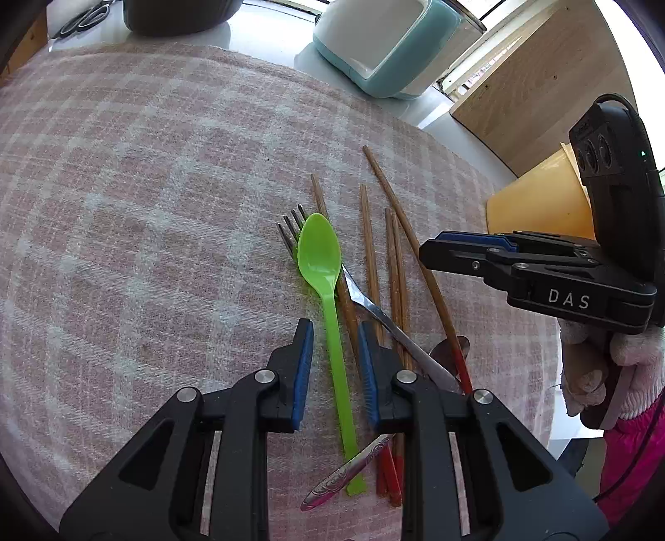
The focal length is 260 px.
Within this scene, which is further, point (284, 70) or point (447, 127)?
point (447, 127)

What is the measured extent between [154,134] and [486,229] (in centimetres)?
32.8

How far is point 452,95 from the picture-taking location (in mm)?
371

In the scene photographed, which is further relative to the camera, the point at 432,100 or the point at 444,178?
the point at 432,100

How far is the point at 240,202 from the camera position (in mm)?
136

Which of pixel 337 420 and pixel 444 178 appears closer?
pixel 337 420

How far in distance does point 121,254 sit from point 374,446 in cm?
16.9

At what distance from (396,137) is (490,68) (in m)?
0.25

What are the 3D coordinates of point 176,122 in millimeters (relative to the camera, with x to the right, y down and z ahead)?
(-105, -93, 128)

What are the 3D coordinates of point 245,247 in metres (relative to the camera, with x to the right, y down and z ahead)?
(-0.047, -0.008, 0.131)

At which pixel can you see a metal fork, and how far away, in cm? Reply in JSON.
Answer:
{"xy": [290, 227], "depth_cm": 14.5}

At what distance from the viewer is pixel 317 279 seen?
135 millimetres

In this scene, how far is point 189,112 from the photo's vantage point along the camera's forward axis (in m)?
0.14

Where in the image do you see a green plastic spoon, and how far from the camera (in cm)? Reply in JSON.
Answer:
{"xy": [318, 249], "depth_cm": 13.7}

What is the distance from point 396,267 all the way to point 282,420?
12.8 centimetres

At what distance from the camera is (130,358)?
0.09 metres

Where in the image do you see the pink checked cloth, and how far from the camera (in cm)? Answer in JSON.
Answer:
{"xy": [145, 207], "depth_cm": 10.9}

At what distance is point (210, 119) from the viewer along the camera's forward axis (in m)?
0.14

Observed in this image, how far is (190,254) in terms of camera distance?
4.57 inches

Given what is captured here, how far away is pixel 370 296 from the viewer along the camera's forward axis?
0.16 meters
